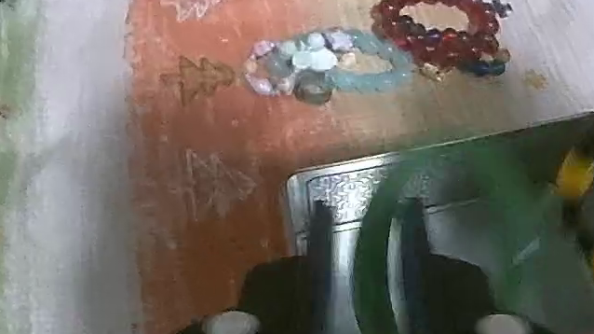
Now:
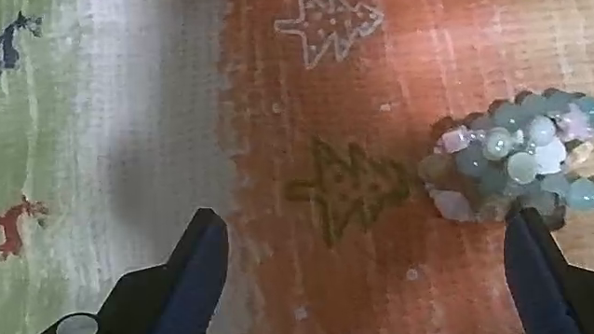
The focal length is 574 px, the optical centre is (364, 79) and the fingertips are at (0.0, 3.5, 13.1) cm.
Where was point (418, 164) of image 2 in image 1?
[242, 65]
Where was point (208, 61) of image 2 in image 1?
[119, 18]
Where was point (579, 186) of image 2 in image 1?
[345, 77]
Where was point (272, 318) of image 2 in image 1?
[147, 145]
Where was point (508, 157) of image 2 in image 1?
[294, 57]
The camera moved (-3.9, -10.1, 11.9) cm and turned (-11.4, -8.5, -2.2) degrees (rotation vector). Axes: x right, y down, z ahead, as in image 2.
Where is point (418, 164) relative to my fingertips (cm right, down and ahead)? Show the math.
In image 1: (242, 65)
Lens distortion: small
With the camera's turn undone = (242, 65) rotated by (11.4, 8.5, 2.2) degrees = (330, -53)
Shift in y = -53 − 164 = -217 px
Pixels from centre = -53 − 79 = -132 px
Depth = (focal length × move down − pixels from centre × move ahead) / shift = (574 × (-10.1) − (-132) × 11.9) / (-217) = (-5797.4 − (-1570.8)) / (-217) = -4226.6 / (-217) = 19.5 cm
Right of the camera = (x − centre x) × depth / focal length = (418 − 364) × 19.5 / 574 = 1.8 cm
Down from the camera = (y − centre y) × depth / focal length = (164 − 79) × 19.5 / 574 = 2.9 cm
From the fingertips = (right, down, depth) − fingertips = (1.8, 2.9, 19.5) − (0.0, 3.5, 13.1) = (1.8, -0.6, 6.4) cm
Between the fingers? no
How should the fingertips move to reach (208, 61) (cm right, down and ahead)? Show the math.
In image 1: (119, 18)
Lens distortion: large, but it mostly cancels out here
With the camera's turn undone = (119, 18) rotated by (11.4, 8.5, 2.2) degrees = (211, -103)
Shift in y = -103 − 61 = -164 px
Pixels from centre = -103 − 79 = -182 px
Depth = (focal length × move down − pixels from centre × move ahead) / shift = (574 × (-10.1) − (-182) × 11.9) / (-164) = (-5797.4 − (-2165.8)) / (-164) = -3631.6 / (-164) = 22.1 cm
Right of the camera ≈ -6.2 cm
Down from the camera ≈ -0.7 cm
From the fingertips = (right, down, depth) − fingertips = (-6.2, -0.7, 22.1) − (0.0, 3.5, 13.1) = (-6.2, -4.2, 9.0) cm
Between the fingers? no
